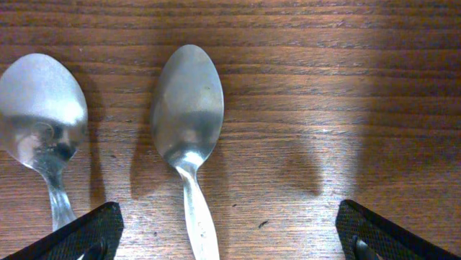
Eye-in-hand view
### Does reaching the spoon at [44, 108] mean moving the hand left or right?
The spoon at [44, 108] lies to the gripper's left.

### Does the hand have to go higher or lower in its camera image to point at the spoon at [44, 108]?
Per the wrist feed, pointing the jaws at the spoon at [44, 108] needs a move up.

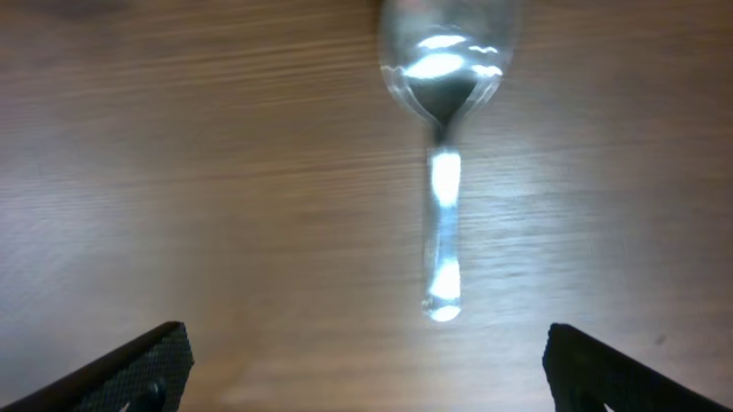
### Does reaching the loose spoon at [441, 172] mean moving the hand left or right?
The loose spoon at [441, 172] lies to the gripper's right.

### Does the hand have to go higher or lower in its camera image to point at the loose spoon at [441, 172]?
Per the wrist feed, pointing the jaws at the loose spoon at [441, 172] needs a move up.

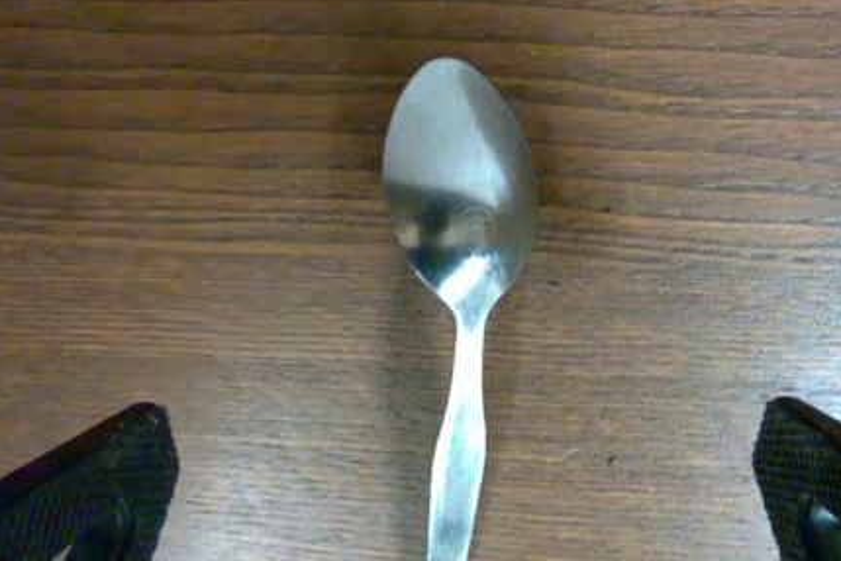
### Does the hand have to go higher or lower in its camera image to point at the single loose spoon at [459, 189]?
Per the wrist feed, pointing the jaws at the single loose spoon at [459, 189] needs a move up.

